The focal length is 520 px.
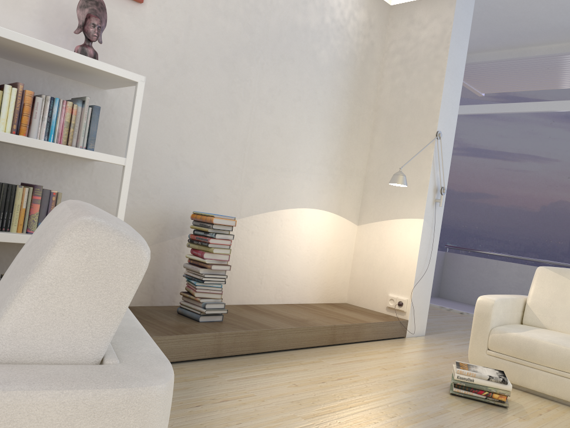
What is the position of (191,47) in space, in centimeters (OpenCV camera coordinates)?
(-65, -116, 361)

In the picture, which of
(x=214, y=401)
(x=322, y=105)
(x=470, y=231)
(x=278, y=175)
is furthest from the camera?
(x=470, y=231)

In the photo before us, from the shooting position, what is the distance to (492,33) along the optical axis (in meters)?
6.55

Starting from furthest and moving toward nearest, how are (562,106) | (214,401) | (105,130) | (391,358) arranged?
(562,106), (391,358), (105,130), (214,401)

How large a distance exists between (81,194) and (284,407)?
5.73 ft

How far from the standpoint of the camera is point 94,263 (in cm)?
94

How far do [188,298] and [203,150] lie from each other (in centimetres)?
107

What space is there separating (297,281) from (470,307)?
13.2ft

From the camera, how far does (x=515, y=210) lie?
35.8ft

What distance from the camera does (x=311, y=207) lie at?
15.4 ft

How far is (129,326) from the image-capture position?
125 cm

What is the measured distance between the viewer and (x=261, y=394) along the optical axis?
8.65 feet

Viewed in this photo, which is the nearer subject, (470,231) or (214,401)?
(214,401)

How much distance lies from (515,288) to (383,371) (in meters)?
5.06

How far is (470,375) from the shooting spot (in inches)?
122

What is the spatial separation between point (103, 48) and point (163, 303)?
173 cm

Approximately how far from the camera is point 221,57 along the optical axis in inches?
150

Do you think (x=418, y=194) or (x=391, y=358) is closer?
(x=391, y=358)

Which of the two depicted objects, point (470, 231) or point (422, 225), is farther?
point (470, 231)

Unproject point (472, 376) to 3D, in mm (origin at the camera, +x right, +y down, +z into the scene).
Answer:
(1116, 966, 3106)

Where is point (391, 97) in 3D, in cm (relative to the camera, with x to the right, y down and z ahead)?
(104, -114, 512)

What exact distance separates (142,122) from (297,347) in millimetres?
1857

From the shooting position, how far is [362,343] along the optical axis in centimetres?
423
